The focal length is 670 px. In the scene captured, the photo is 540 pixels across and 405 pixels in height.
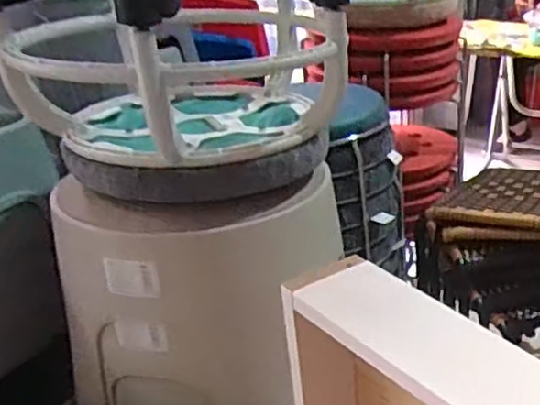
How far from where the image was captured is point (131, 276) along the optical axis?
29.09 inches

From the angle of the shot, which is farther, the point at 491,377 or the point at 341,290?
the point at 341,290

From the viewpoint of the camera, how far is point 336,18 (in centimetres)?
71.0

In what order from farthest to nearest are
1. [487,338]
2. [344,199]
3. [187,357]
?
[344,199] > [187,357] > [487,338]

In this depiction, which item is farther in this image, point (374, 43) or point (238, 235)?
point (374, 43)

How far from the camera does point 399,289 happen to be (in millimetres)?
537

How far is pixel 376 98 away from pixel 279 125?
334 millimetres

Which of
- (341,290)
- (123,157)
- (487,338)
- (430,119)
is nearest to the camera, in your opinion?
(487,338)

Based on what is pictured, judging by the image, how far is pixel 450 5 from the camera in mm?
1313

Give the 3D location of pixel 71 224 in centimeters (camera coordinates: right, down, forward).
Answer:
(-18.9, 2.6, 73.8)

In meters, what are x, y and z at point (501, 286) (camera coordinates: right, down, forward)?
(0.379, 0.136, 1.056)

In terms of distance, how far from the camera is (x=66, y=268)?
79.9 centimetres

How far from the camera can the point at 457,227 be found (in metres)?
1.099

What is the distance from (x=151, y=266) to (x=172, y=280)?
2.7 centimetres

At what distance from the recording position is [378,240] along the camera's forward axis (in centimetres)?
110.3

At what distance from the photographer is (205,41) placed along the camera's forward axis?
50.46 inches

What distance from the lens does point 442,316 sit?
0.499m

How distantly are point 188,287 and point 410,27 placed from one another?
0.758m

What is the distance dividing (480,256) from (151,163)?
0.602 m

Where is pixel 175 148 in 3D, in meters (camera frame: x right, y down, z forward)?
(-0.082, -0.048, 0.677)

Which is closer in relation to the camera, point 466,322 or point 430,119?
point 466,322

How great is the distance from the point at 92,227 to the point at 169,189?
0.288ft

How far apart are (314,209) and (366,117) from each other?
330mm
